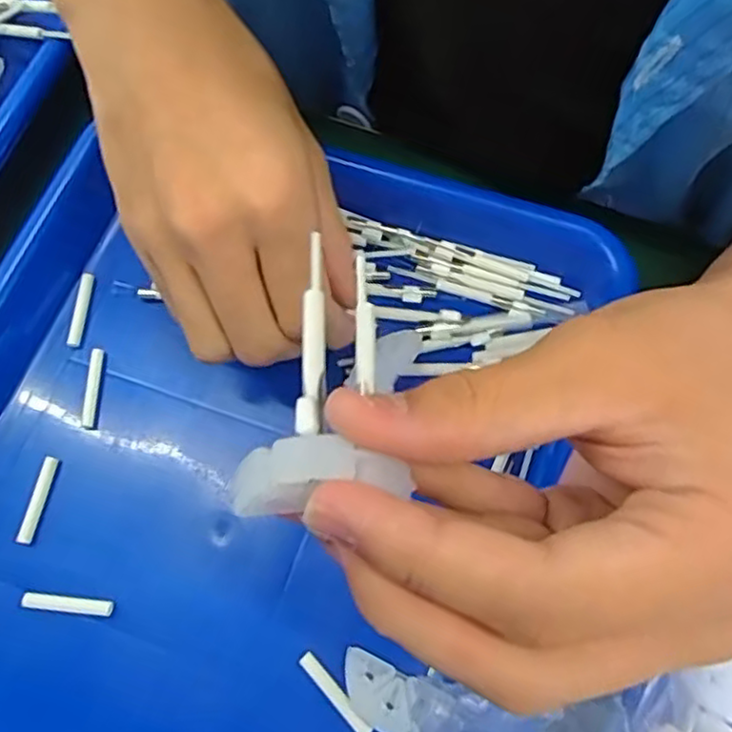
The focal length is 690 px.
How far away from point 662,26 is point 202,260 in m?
0.151

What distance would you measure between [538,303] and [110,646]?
0.701ft

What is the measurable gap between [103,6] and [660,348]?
0.207 m

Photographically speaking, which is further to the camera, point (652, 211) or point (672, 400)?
point (652, 211)

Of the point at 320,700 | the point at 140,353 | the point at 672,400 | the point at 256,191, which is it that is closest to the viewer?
the point at 672,400

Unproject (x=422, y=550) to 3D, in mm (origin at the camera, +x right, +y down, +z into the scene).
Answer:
(10, 34, 128)

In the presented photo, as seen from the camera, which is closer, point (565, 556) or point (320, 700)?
point (565, 556)

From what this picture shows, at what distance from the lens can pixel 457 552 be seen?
0.420 feet

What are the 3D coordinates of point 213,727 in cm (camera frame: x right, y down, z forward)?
(-5.3, 12.6, 24.5)

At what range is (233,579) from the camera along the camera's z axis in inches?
10.38

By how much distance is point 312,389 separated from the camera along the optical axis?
0.154 meters

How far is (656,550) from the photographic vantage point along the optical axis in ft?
0.434

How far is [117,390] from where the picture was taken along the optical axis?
289 mm

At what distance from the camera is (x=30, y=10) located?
1.023 feet

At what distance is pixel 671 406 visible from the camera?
0.496 ft

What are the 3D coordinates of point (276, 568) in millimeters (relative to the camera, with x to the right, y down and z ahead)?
(-34, 77, 264)

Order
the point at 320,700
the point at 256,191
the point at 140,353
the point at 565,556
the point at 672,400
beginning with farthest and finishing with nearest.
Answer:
1. the point at 140,353
2. the point at 320,700
3. the point at 256,191
4. the point at 672,400
5. the point at 565,556

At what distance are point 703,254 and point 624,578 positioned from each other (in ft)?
0.788

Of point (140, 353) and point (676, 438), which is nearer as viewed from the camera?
point (676, 438)

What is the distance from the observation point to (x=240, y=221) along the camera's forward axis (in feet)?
0.707

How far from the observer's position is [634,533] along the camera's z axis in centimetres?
13.5

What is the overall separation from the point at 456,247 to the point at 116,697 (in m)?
0.217

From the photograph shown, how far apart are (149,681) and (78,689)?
25mm
